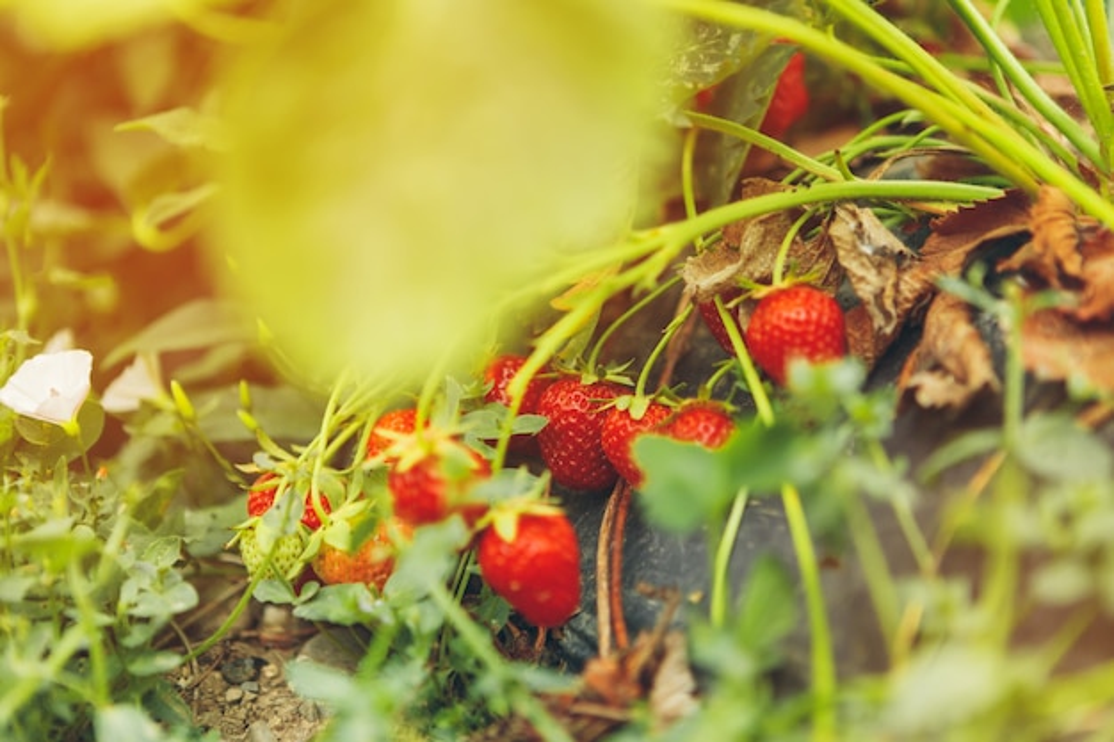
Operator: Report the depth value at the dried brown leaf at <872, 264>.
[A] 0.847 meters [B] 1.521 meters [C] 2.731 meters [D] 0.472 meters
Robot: D
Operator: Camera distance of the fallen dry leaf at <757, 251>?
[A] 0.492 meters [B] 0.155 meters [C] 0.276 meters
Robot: A
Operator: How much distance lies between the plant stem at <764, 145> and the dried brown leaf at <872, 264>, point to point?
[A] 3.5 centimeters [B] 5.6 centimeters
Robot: B
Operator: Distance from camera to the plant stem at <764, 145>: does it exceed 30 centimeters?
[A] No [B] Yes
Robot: B
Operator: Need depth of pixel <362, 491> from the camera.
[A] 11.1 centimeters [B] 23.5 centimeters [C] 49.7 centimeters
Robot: C
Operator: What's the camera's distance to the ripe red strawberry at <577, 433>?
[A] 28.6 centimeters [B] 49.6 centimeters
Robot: B
